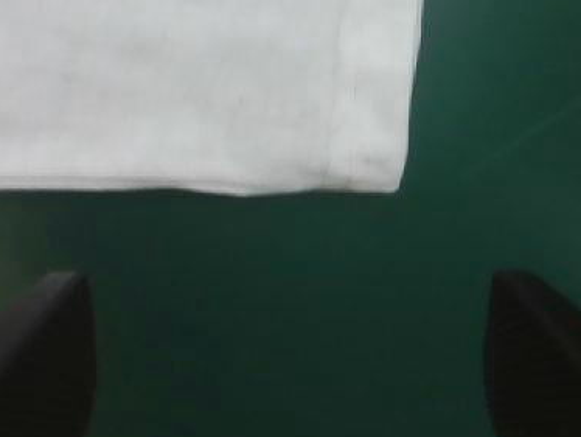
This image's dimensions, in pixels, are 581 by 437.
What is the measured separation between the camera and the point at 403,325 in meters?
0.238

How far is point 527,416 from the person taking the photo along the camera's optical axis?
10.7 cm

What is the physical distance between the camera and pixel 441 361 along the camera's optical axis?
24.7cm

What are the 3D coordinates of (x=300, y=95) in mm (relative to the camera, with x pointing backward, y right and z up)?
(-210, 3, 34)

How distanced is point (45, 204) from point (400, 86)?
0.336 feet

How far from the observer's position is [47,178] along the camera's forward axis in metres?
0.205

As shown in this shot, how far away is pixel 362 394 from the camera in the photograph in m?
0.246

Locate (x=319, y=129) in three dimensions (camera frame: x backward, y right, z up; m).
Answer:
(-0.213, 0.008, 0.025)

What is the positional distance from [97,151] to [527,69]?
0.123m

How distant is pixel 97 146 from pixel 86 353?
98 mm

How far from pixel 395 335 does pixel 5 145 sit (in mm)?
125

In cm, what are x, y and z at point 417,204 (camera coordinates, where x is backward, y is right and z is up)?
(-22.4, 3.7, 0.4)

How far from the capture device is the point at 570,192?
9.17 inches

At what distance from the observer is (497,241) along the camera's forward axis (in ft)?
0.769

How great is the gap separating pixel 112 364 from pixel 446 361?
10.1 centimetres

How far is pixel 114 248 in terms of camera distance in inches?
8.38

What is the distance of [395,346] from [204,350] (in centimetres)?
5.8

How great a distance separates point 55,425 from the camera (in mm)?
106
